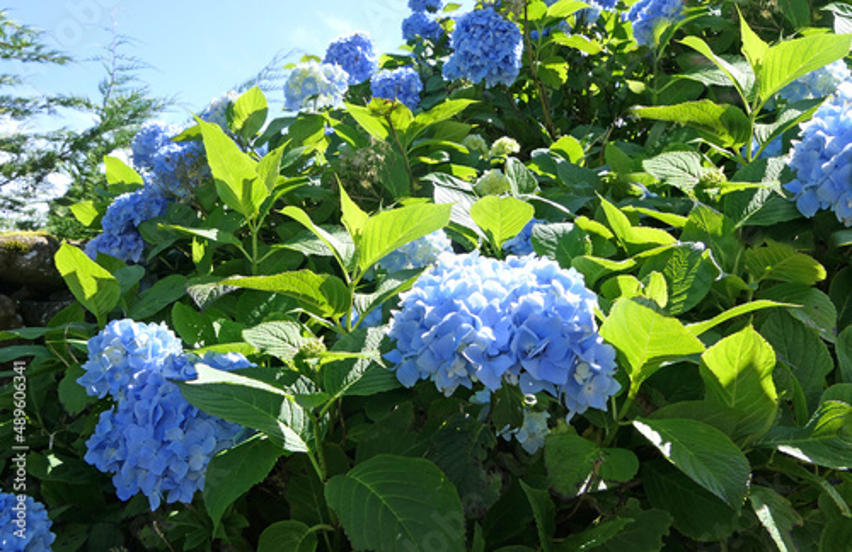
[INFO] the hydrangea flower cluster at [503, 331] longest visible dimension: 20 cm
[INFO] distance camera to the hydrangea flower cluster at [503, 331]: 93 cm
